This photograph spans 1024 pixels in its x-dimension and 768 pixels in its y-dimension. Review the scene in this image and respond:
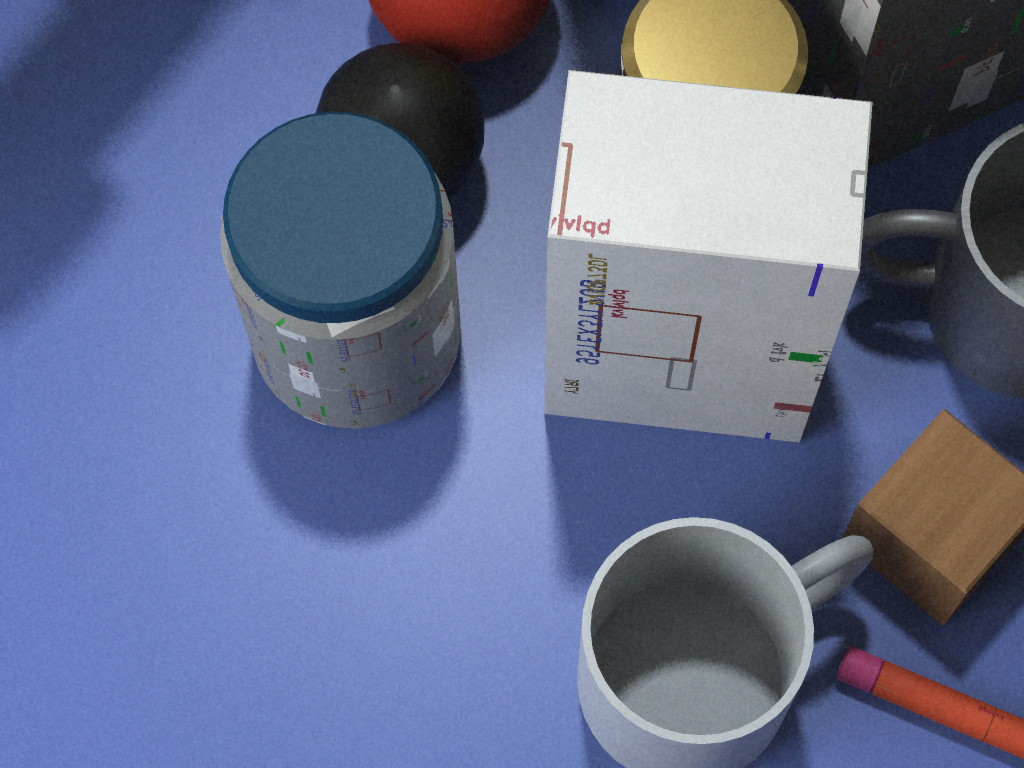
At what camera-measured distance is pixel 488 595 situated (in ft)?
2.795

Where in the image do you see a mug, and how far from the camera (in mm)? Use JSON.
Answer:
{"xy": [959, 273], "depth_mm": 830}

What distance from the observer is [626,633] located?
84.2 centimetres

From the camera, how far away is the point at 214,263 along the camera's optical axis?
2.952 ft

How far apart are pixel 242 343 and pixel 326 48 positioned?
13.4cm

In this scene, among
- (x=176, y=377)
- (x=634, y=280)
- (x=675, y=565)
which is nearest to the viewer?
(x=634, y=280)

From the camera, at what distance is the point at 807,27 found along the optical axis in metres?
0.851

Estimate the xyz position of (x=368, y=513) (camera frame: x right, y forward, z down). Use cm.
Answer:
(-5.5, 86.3, 5.0)

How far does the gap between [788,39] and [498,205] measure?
16.0 cm

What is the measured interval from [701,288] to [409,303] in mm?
106

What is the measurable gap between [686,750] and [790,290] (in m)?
0.161

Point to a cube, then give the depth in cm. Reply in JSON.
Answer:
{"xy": [942, 516], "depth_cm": 81.0}

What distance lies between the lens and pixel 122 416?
878 millimetres

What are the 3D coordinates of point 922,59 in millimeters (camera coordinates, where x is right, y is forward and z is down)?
(152, 832, -120)

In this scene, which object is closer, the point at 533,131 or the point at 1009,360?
the point at 1009,360

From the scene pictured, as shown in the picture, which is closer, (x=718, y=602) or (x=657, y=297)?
(x=657, y=297)

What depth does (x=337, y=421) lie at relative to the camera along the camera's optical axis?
86.2 centimetres

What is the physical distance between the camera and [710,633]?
0.842m

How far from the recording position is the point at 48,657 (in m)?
0.845
